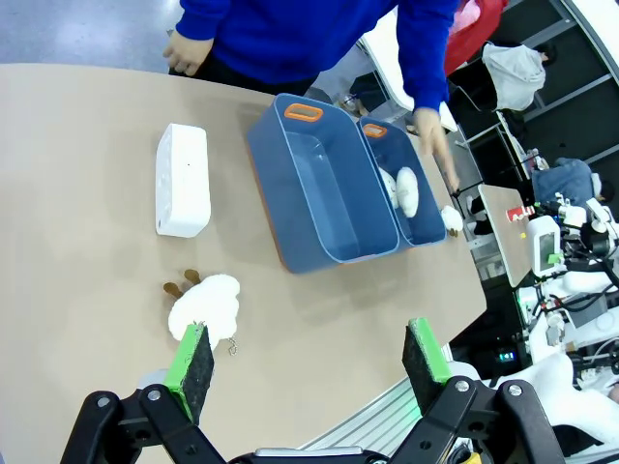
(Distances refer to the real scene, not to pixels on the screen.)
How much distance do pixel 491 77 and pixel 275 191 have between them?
8.102ft

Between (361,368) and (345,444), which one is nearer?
(361,368)

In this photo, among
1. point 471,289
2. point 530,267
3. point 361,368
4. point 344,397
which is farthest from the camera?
point 530,267

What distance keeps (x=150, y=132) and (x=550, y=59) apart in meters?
4.122

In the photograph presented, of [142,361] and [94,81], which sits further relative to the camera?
[94,81]

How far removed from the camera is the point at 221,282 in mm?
411

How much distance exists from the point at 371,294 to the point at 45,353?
53.5 centimetres

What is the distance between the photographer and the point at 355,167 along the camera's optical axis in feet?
2.102

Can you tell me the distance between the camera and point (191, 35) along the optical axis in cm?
48.8

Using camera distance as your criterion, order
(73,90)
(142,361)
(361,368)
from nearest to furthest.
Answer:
1. (142,361)
2. (73,90)
3. (361,368)

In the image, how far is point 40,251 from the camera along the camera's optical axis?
303mm

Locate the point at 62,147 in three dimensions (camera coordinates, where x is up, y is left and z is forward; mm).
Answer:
(112, 306, 350)

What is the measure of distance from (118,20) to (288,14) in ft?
5.187

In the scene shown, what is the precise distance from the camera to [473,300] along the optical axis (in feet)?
3.117

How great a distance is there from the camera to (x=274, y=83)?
73.5cm

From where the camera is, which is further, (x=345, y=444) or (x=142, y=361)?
(x=345, y=444)

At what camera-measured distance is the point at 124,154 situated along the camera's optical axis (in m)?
0.408

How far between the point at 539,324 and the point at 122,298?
2216 millimetres

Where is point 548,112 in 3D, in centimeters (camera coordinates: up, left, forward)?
(144.0, -276.8, 320.7)

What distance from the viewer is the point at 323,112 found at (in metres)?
0.607

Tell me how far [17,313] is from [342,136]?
595mm

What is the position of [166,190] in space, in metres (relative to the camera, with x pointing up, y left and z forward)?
(0.054, 0.165, 0.381)

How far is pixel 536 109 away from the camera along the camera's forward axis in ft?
10.800
